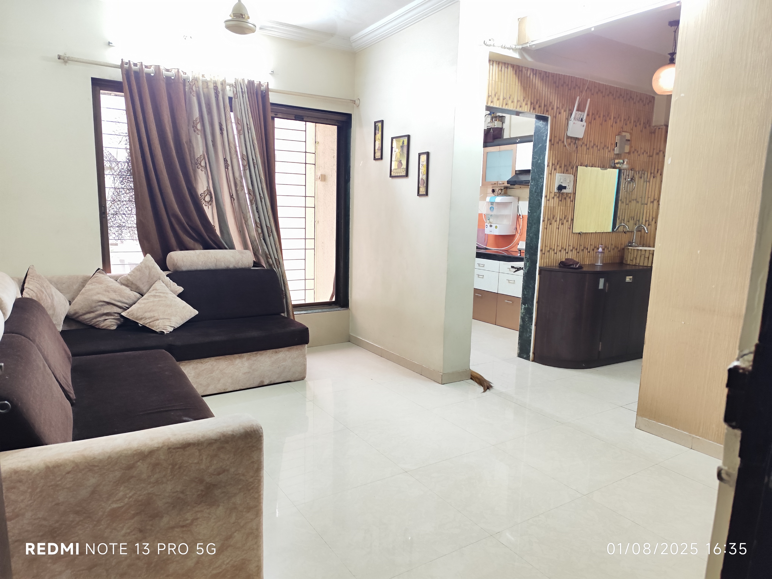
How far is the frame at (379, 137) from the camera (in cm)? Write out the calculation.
Edge pixels: (378, 120), (378, 160)
True size ~ 34.5 cm
Size in pixels = 160 - 120 = 40 px
Focal length ~ 510 px
Depth = focal length * true size / size in pixels = 510 * 34.5 / 40 = 439.9 cm
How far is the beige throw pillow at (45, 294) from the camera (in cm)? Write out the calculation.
Edge pixels: (31, 265), (59, 330)
True size ~ 44.1 cm
Size in pixels = sqrt((59 - 31)**2 + (330 - 265)**2) = 71 px
Depth = focal length * true size / size in pixels = 510 * 44.1 / 71 = 316.8 cm
